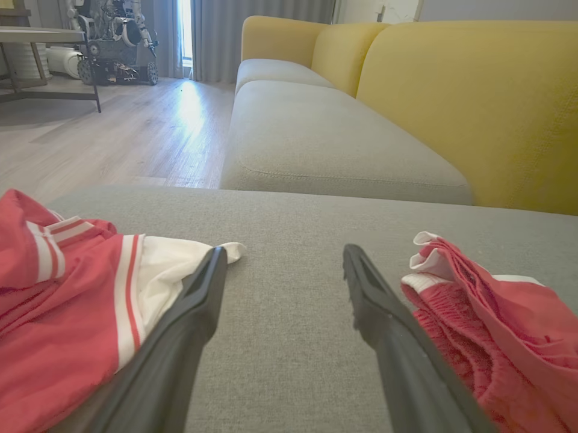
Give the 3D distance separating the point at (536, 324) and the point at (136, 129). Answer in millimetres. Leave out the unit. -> 1951
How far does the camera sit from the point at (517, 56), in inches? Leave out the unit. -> 25.2
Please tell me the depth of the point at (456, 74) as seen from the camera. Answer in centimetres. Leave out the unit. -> 81.6
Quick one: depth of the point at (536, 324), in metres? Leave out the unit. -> 0.200
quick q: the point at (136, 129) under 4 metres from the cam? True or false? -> True.
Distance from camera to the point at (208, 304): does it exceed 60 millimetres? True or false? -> True.
